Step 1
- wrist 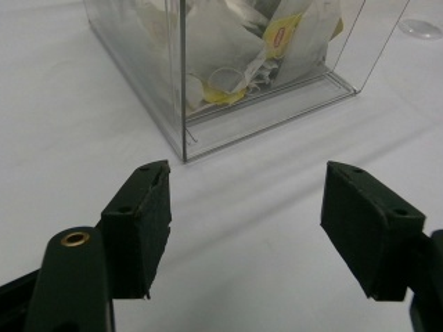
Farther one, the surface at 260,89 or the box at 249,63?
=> the surface at 260,89
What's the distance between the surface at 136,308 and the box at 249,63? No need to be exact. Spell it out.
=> six inches
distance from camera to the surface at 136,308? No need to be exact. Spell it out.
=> five inches
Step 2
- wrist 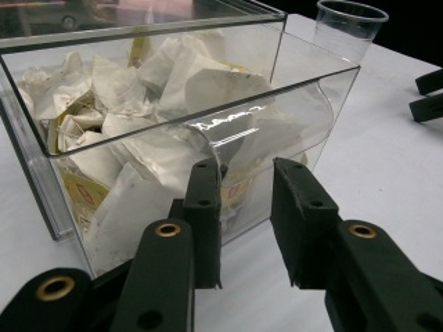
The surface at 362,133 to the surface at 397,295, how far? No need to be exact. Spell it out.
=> eleven inches
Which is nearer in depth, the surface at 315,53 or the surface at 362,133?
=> the surface at 315,53
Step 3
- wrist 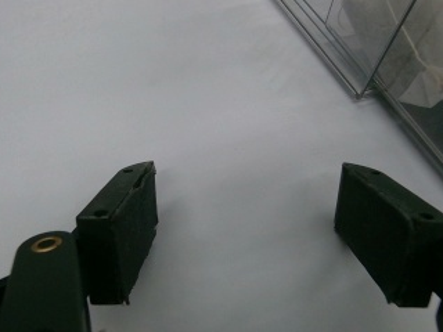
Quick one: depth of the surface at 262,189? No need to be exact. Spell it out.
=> five inches
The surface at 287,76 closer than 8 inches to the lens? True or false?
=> true
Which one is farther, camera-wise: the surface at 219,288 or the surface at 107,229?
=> the surface at 219,288
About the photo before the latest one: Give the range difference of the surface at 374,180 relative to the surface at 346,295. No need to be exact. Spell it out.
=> seven inches
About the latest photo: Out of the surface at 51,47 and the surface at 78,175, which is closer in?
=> the surface at 78,175
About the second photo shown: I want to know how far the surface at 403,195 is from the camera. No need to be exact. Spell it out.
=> nine inches
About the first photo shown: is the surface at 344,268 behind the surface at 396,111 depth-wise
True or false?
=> false
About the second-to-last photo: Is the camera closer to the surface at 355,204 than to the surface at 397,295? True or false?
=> false
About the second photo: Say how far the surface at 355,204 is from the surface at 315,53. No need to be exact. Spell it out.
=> five inches
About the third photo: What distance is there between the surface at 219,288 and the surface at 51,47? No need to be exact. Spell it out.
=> six inches
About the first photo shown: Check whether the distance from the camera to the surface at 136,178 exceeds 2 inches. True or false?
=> true
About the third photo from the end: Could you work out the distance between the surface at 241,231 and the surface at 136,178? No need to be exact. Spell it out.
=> three inches
